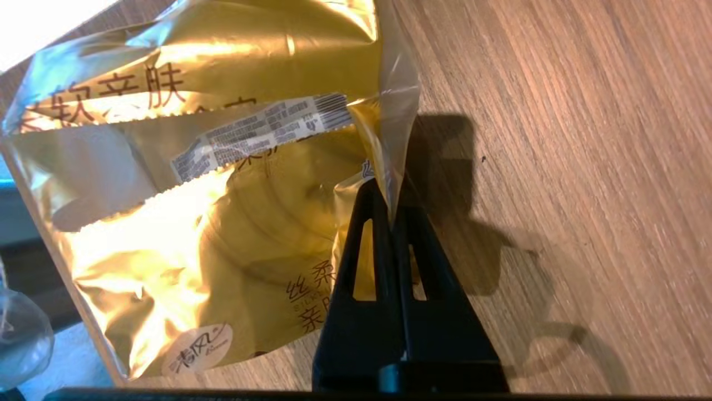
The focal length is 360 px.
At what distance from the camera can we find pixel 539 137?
14.7cm

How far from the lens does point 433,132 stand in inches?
5.98

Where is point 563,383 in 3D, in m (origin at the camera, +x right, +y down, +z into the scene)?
(0.089, 0.078, 0.155)

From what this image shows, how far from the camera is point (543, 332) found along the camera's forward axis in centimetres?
15.4

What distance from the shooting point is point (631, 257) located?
14.6 centimetres

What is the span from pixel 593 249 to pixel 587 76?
0.230ft

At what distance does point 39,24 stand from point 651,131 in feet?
0.923

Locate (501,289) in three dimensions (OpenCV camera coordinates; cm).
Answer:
(6.1, 3.7, 15.4)

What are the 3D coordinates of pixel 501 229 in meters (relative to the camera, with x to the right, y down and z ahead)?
(0.060, 0.011, 0.152)

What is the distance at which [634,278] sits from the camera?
0.147 m

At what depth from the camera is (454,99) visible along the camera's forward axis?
150 mm

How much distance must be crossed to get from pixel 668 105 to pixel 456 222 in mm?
92

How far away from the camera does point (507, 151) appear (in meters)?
0.149

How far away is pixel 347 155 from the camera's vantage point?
0.418 ft

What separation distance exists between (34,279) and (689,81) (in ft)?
1.703

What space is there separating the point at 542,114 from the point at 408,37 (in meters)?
0.064

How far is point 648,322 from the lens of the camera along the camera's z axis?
0.483 ft

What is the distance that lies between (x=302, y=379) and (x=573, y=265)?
5.26 inches
